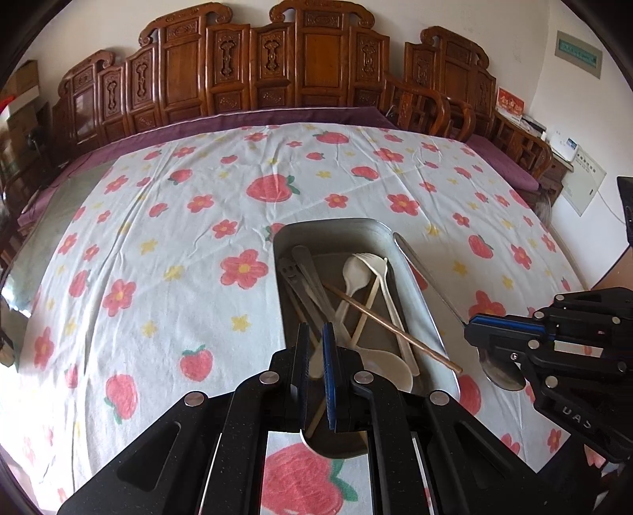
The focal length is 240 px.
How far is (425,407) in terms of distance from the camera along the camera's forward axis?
65 millimetres

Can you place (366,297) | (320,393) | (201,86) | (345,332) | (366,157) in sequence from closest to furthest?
(320,393) → (345,332) → (366,297) → (366,157) → (201,86)

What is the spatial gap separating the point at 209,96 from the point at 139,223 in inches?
39.58

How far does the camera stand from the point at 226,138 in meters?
0.491

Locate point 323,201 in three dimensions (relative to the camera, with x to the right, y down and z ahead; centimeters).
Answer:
(1.0, -10.0, 35.0)

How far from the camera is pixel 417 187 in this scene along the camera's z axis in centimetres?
40.0

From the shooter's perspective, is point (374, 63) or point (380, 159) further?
point (374, 63)

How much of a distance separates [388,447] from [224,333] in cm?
20.3

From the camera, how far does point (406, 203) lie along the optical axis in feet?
1.197

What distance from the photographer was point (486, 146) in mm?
954

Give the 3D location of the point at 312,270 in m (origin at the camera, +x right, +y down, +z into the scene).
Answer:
(-0.004, 0.001, 0.242)

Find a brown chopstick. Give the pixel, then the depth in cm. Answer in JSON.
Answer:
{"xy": [379, 319], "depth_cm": 21.8}

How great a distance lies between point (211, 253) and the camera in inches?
10.97

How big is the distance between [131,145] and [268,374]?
1.253 meters

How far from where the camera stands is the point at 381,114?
0.983 m

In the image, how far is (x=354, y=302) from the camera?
0.756ft

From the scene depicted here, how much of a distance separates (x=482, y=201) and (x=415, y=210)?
198 mm

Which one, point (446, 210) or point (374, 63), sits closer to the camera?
point (446, 210)
